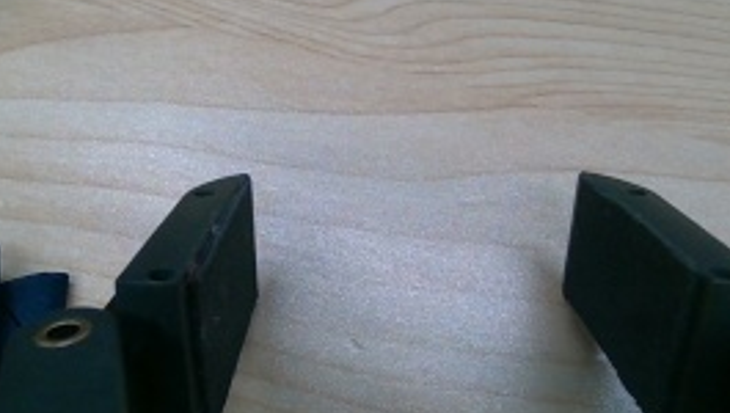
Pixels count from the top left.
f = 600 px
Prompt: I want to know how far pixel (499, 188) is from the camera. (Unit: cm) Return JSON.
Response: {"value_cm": 11.9}

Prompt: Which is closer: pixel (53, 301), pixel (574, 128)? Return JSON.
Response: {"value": "pixel (53, 301)"}

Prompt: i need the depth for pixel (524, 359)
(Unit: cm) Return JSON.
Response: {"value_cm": 10.4}

